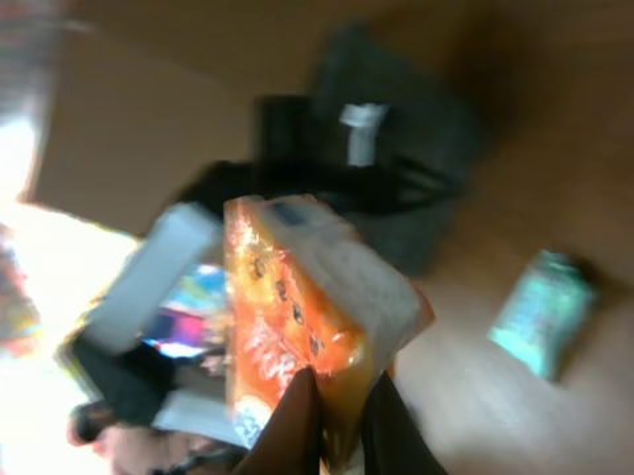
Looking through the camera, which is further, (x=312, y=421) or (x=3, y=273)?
(x=3, y=273)

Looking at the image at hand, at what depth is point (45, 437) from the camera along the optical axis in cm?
298.4

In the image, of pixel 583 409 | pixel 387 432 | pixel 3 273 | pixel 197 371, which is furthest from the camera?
pixel 3 273

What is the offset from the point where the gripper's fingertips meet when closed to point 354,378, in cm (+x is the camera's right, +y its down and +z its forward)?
(0.4, -0.8, -1.3)

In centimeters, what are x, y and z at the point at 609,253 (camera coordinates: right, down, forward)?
(29.2, 1.6, 41.2)

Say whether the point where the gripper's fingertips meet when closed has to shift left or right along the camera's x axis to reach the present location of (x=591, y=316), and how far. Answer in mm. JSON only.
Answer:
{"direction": "right", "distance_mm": 268}

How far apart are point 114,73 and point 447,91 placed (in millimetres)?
614

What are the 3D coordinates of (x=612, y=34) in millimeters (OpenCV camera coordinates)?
(352, -242, 490)

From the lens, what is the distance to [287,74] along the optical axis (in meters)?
0.87

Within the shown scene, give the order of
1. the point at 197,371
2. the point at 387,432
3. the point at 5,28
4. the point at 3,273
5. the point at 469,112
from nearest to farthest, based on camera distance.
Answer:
1. the point at 387,432
2. the point at 197,371
3. the point at 469,112
4. the point at 5,28
5. the point at 3,273

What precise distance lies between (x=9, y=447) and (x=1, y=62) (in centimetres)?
246.0

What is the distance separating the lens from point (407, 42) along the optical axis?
2.924 feet

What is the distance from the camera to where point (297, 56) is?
0.87m

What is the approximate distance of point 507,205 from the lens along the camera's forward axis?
58.2cm

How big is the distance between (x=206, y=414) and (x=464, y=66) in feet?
2.49

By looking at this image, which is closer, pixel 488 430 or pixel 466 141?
pixel 488 430

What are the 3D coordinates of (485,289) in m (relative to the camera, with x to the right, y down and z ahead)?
(0.230, 0.071, 0.575)

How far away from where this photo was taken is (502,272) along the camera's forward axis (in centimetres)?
55.4

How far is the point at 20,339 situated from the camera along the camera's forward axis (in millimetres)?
2873

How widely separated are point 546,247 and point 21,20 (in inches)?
114.93

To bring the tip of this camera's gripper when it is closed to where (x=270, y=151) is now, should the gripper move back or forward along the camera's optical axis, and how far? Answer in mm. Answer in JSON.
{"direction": "forward", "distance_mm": 374}

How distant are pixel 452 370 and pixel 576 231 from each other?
0.25 metres

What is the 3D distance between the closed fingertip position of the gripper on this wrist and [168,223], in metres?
0.40

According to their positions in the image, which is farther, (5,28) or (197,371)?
(5,28)

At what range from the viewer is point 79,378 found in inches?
18.18

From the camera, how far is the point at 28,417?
9.678 feet

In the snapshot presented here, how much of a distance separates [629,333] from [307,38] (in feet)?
2.47
